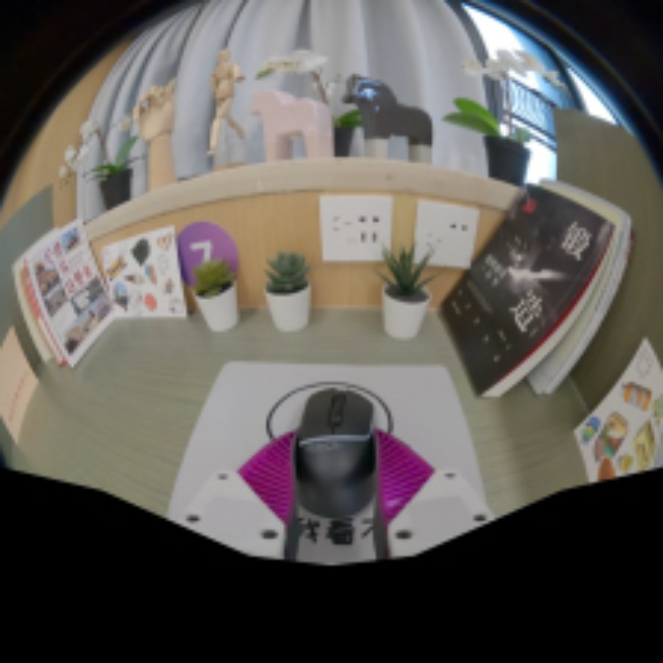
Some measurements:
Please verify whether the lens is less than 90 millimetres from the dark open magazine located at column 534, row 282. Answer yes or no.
No.
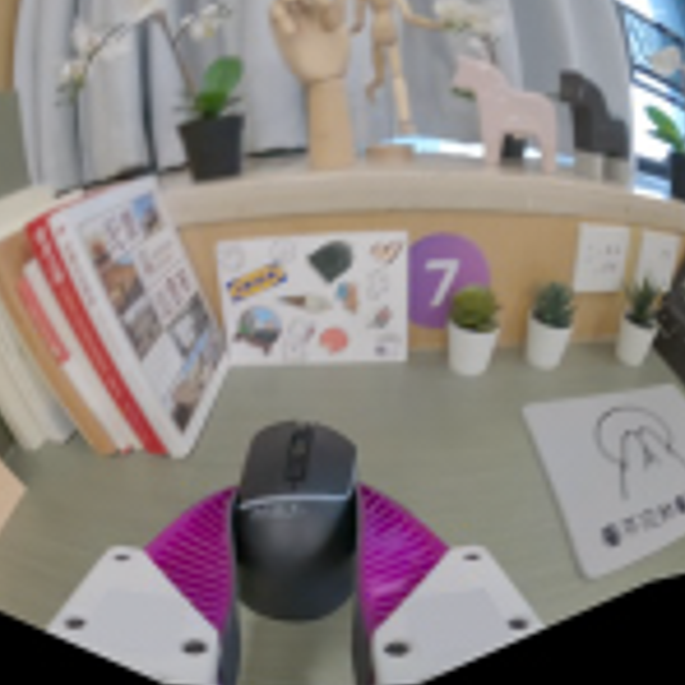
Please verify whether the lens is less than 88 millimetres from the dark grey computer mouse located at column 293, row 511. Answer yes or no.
No.
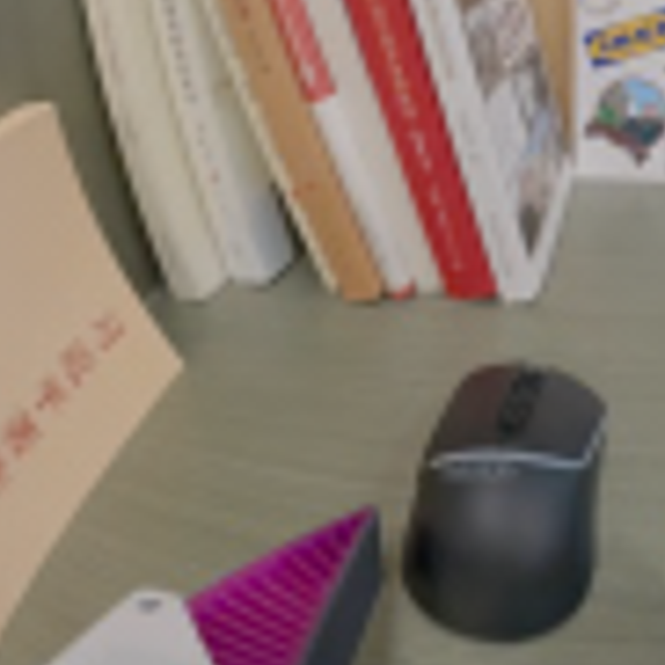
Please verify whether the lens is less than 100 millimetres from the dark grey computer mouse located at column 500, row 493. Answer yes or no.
No.
